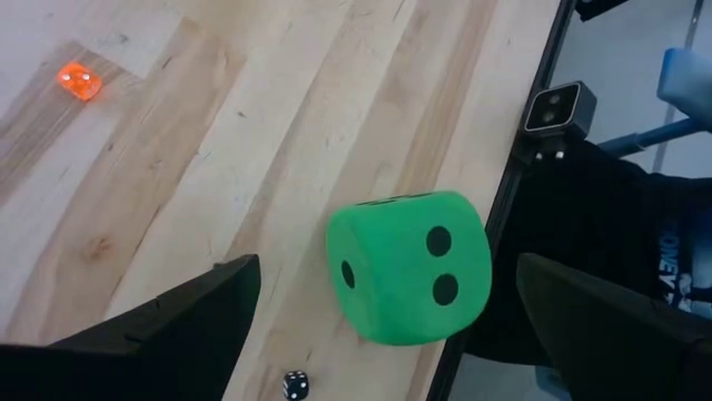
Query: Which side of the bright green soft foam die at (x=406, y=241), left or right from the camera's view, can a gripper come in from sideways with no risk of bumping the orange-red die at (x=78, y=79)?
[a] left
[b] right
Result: [b] right
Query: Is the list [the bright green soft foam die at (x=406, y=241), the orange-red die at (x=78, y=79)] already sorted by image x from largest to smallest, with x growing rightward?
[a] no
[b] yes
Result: [b] yes
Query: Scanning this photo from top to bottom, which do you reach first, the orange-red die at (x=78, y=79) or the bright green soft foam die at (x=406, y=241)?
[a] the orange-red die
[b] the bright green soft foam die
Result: [a] the orange-red die
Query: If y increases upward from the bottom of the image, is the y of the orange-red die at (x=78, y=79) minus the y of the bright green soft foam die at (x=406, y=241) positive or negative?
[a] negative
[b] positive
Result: [b] positive
